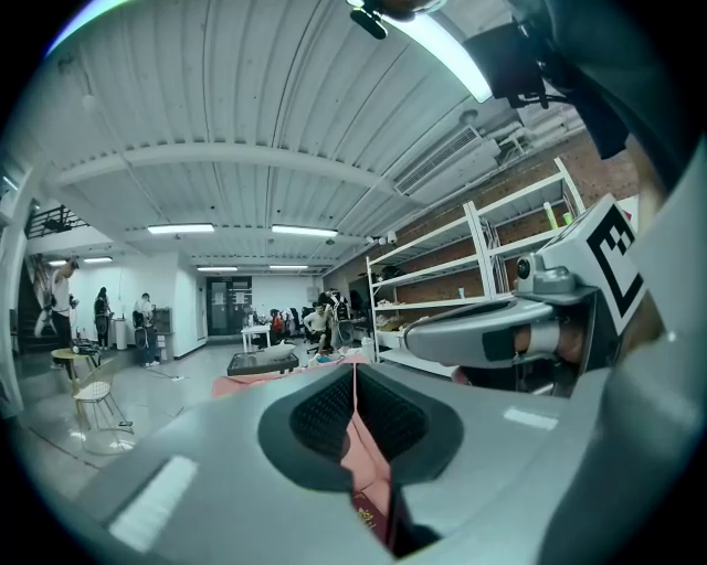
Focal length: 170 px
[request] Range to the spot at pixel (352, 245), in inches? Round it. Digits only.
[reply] 187
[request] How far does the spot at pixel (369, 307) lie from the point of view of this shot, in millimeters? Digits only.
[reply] 3575
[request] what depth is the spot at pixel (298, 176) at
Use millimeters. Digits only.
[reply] 2005
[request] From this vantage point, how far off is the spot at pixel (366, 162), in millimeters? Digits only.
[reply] 1913
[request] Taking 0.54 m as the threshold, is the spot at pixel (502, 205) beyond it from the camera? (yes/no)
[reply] Yes.
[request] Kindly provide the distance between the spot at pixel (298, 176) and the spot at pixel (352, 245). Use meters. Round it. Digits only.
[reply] 2.88
